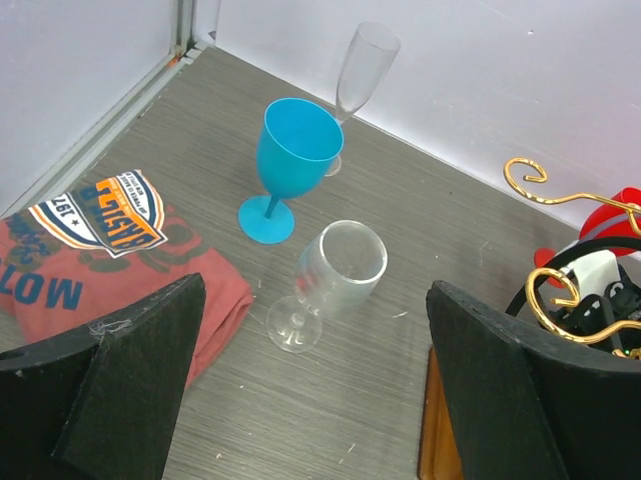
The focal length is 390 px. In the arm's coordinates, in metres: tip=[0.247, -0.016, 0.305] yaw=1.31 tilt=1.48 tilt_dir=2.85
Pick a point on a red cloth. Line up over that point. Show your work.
Red cloth: pixel (87, 252)
Where the gripper would land: (218, 416)
Gap right in the picture ≈ -0.150 m
Gap up in the picture ≈ 0.130 m
Picture right, in the arm's axes = (cos(yaw), sin(yaw)) = (cos(1.31), sin(1.31)) = (0.258, 0.966)
Picture up, in the arm's axes = (-sin(yaw), cos(yaw)) = (-0.966, 0.258)
Move = gap right × picture right + gap up × picture up = -0.150 × (0.258, 0.966) + 0.130 × (-0.966, 0.258) = (-0.164, -0.111) m
New position = tip + move = (0.247, -0.016) + (-0.164, -0.111) = (0.083, -0.127) m
Length of the move = √((-0.164)² + (-0.111)²) = 0.198 m
Lined up before moving (within 0.02 m)? 0.198 ≥ 0.02, so no
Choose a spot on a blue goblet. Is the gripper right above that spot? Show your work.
Blue goblet: pixel (301, 137)
Where the gripper would land: (218, 416)
Gap right in the picture ≈ 0.035 m
Gap up in the picture ≈ 0.267 m
Picture right, in the arm's axes = (cos(yaw), sin(yaw)) = (cos(1.31), sin(1.31)) = (0.258, 0.966)
Picture up, in the arm's axes = (-sin(yaw), cos(yaw)) = (-0.966, 0.258)
Move = gap right × picture right + gap up × picture up = 0.035 × (0.258, 0.966) + 0.267 × (-0.966, 0.258) = (-0.249, 0.103) m
New position = tip + move = (0.247, -0.016) + (-0.249, 0.103) = (-0.002, 0.087) m
Length of the move = √((-0.249)² + 0.103²) = 0.269 m
Lined up (within 0.02 m)? 0.269 ≥ 0.02, so no
